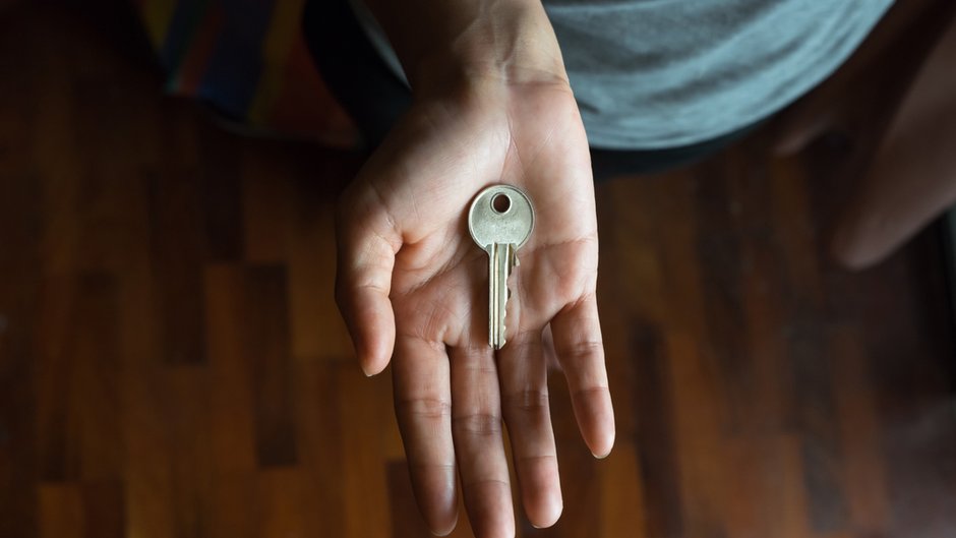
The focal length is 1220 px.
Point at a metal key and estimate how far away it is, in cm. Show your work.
Pixel: (500, 244)
Edges: (494, 348), (502, 185)
Size in the image = √((502 − 494)² + (348 − 185)²) = 163 px
Real size ≈ 5.7 cm
Distance from the camera = focal length × real size ÷ size in the image = 1220 × 5.7 ÷ 163 = 42.7 cm
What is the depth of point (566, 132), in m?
0.42
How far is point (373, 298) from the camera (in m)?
0.40
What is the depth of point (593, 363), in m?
0.42
